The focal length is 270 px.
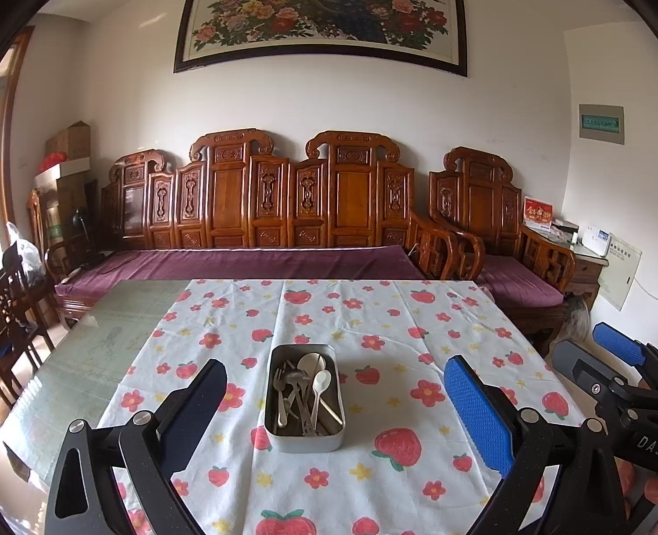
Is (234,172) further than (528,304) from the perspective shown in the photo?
Yes

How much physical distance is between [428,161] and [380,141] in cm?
32.3

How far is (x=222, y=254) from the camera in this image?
4.496 ft

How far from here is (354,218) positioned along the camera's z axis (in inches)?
58.31

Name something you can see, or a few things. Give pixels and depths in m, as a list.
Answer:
- metal tin (305, 440): 0.330 m
- tablecloth (446, 318): 0.694 m
- white plastic spoon (319, 387): 0.439 m

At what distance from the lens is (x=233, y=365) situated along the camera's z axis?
522 millimetres

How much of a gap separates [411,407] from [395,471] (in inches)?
5.37

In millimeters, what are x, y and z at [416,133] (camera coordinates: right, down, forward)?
(511, -799, 1405)

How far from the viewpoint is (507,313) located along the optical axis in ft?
3.27

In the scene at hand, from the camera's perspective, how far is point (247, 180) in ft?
4.68

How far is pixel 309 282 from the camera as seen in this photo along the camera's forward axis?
87.1cm

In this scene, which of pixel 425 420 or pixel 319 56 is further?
pixel 319 56

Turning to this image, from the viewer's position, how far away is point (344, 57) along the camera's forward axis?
4.031 ft

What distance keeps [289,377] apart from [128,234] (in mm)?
1685

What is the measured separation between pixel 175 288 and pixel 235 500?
721mm

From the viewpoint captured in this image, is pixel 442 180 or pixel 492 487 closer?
pixel 492 487

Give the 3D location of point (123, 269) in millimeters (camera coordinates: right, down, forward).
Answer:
(-1137, -8, 1179)

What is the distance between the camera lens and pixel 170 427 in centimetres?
6.0
